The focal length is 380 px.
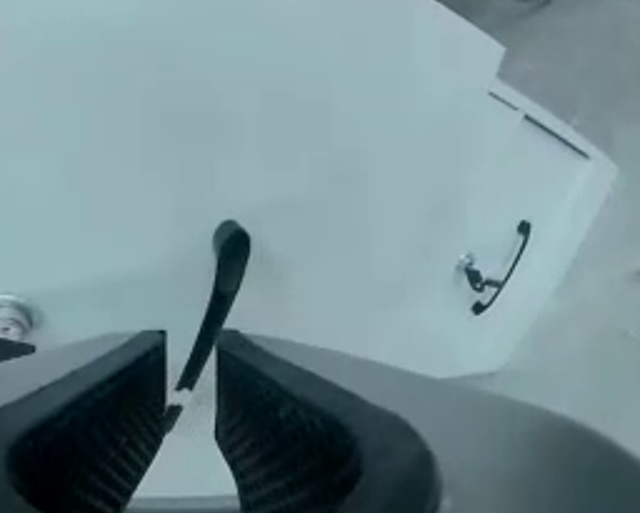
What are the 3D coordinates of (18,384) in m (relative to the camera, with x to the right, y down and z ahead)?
(-0.054, 0.028, 0.058)

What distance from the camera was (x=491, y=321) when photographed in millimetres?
518

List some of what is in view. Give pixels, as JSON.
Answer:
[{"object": "handle", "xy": [228, 266]}]

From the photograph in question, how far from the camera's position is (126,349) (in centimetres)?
8.7

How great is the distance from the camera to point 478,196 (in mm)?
363

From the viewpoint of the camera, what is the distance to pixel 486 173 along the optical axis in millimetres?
352

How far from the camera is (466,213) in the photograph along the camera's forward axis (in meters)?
0.366

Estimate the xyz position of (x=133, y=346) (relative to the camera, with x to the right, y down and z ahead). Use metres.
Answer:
(-0.044, 0.025, 0.089)

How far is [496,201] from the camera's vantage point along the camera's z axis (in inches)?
15.11

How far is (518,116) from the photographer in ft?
1.104

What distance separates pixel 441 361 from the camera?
502 mm

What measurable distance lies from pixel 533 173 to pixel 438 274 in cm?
14.8
